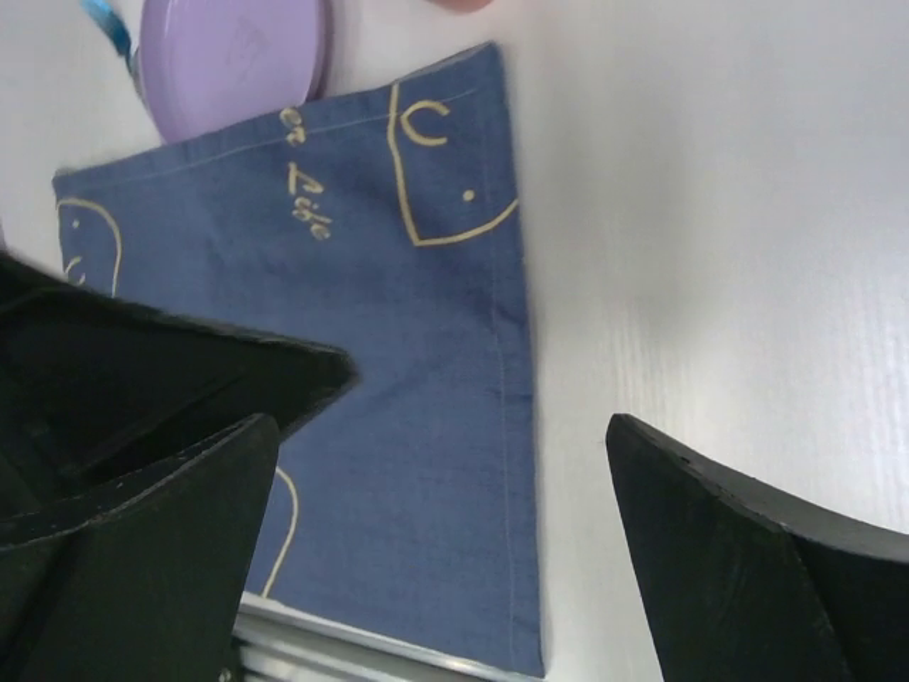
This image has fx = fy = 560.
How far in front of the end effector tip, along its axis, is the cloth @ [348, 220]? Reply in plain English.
The fingertips would draw level with the cloth after a forward move of 0.249 meters.
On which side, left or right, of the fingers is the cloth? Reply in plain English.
In this image, the cloth sits on the gripper's left.
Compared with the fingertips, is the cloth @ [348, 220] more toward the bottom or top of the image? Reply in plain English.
The cloth @ [348, 220] is nearer the top of the image than the fingertips.
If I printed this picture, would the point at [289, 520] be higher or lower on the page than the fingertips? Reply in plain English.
In the picture, the point at [289, 520] appears lower than the fingertips.
